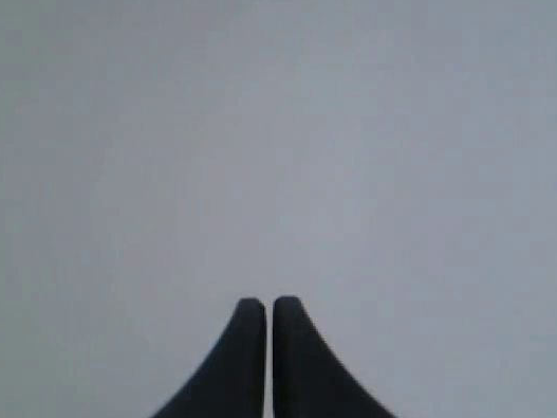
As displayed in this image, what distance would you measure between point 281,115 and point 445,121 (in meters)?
0.12

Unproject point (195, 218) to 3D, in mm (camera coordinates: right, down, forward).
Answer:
(-60, 7, 376)

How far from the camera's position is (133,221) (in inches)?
14.77

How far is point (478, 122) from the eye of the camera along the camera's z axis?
38.1 cm

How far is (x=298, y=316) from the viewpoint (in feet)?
0.35

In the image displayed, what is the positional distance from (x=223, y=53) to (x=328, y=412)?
341 mm

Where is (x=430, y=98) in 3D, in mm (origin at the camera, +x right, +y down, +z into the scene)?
(111, -80, 381)

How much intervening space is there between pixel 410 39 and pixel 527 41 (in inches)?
3.36

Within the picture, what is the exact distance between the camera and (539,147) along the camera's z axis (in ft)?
1.25

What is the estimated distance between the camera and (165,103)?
37.8cm

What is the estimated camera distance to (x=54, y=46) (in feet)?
1.24

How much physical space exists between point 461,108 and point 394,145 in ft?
0.18

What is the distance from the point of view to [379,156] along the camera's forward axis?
1.244 feet

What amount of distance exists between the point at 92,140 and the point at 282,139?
13.8cm

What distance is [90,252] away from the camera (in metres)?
0.37

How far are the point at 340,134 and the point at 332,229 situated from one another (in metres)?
0.07

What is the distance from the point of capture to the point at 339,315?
376 millimetres

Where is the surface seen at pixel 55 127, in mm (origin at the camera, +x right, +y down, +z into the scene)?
(-161, -59, 376)
